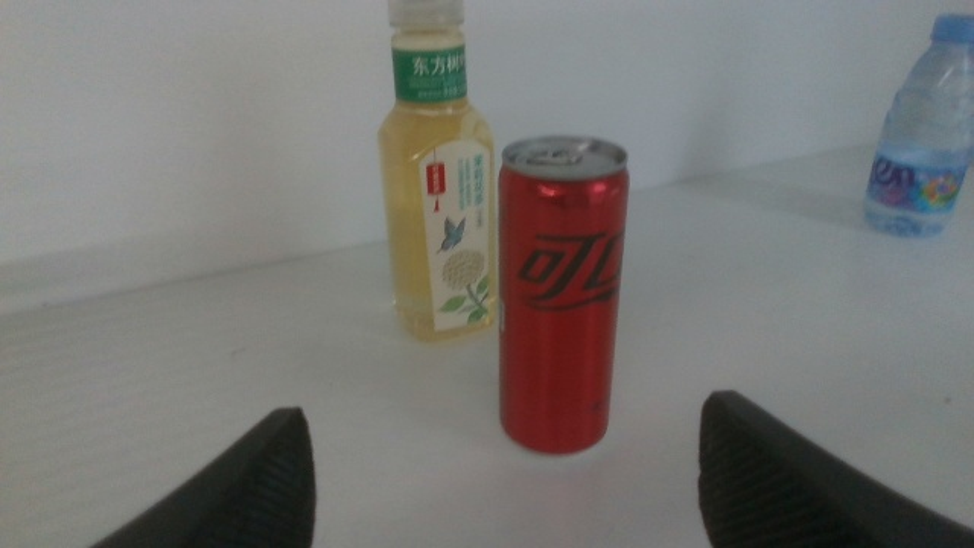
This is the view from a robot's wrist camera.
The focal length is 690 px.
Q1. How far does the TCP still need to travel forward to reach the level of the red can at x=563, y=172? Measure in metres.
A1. 0.169m forward.

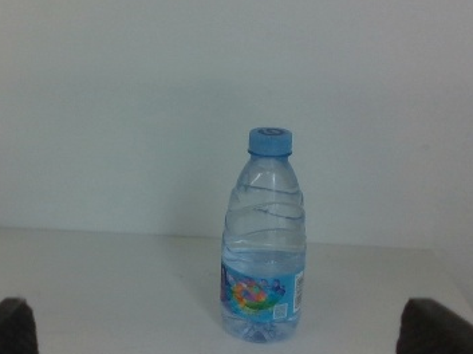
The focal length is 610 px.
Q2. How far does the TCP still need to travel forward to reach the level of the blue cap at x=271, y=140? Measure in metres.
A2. 0.320m forward.

